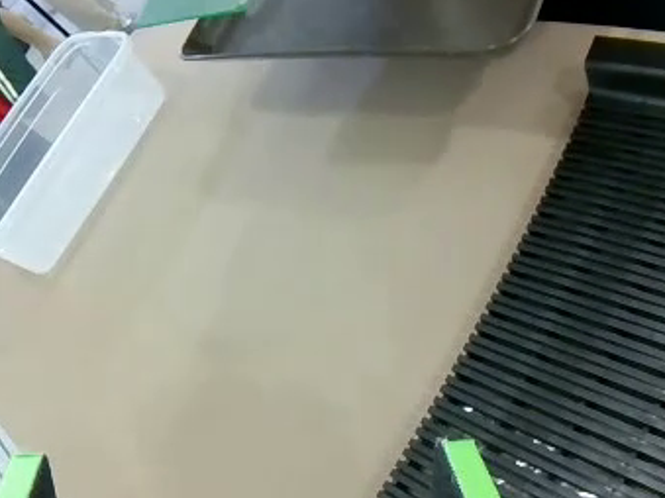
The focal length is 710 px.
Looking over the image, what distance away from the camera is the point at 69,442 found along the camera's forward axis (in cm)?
65.4

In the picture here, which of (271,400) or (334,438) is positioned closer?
(334,438)

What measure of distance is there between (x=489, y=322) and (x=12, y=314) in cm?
63.8

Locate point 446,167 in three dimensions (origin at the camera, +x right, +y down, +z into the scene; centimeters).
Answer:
(9.5, -6.7, 57.9)

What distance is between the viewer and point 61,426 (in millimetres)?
676

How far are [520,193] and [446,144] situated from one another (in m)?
0.094

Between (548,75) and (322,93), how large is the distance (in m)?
0.247

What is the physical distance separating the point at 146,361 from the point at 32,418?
0.566ft

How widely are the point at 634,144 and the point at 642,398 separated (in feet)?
0.608

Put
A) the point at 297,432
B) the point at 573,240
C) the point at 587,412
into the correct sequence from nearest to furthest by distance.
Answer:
the point at 587,412, the point at 573,240, the point at 297,432

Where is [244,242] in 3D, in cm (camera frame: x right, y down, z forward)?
(-8.3, -0.7, 66.9)

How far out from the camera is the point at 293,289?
0.602m

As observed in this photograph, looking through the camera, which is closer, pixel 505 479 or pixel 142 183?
pixel 505 479

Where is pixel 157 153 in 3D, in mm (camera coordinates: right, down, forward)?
(-212, -118, 843)

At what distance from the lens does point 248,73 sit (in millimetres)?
825

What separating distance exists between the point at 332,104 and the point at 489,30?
0.237 metres

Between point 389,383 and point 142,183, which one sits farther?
point 142,183

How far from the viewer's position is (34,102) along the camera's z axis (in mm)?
935

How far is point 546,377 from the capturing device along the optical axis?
16.44 inches

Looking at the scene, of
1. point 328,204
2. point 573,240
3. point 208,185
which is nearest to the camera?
point 573,240

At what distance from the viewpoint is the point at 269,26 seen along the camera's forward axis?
0.670 meters

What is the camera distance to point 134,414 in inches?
24.67

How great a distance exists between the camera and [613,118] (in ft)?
1.606
